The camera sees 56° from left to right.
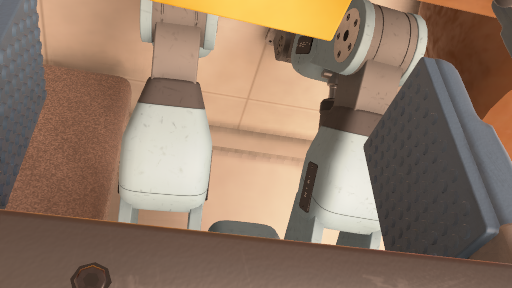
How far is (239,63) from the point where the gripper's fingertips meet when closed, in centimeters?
134.6

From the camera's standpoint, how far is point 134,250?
6.4cm

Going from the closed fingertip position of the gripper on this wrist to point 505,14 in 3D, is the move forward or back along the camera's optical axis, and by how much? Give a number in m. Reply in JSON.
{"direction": "forward", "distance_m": 0.119}

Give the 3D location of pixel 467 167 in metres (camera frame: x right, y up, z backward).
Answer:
(0.045, -0.005, -0.102)

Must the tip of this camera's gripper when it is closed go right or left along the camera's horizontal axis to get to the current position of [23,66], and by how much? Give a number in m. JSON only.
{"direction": "left", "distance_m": 0.045}

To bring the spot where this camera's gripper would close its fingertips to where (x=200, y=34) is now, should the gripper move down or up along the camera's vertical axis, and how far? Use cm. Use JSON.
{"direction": "up", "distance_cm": 14.8}

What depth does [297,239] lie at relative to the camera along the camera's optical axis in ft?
2.784

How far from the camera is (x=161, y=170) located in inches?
27.80

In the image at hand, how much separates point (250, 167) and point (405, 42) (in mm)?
903

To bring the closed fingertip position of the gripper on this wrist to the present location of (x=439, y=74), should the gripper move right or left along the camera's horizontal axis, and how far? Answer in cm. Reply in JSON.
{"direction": "right", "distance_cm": 5.4}

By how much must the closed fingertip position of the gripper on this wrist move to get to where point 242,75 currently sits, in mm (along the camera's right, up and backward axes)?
(-34, 194, -1363)

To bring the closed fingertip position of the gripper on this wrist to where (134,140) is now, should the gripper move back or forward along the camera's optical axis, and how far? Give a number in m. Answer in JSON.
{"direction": "forward", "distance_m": 0.574}

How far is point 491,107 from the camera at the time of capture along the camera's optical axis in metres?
0.947

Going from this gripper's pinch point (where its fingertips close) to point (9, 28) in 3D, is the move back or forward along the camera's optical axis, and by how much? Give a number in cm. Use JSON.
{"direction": "back", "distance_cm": 3.5}

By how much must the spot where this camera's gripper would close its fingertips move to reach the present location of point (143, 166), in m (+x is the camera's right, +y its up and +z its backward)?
(-0.156, -0.051, -0.572)

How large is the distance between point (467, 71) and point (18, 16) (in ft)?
3.407

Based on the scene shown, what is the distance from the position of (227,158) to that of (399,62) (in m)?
0.903

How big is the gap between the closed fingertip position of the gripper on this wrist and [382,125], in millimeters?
47

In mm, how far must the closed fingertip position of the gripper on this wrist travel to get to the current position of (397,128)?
48

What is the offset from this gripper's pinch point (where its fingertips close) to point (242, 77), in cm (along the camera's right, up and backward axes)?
(-3.4, 18.9, -137.0)
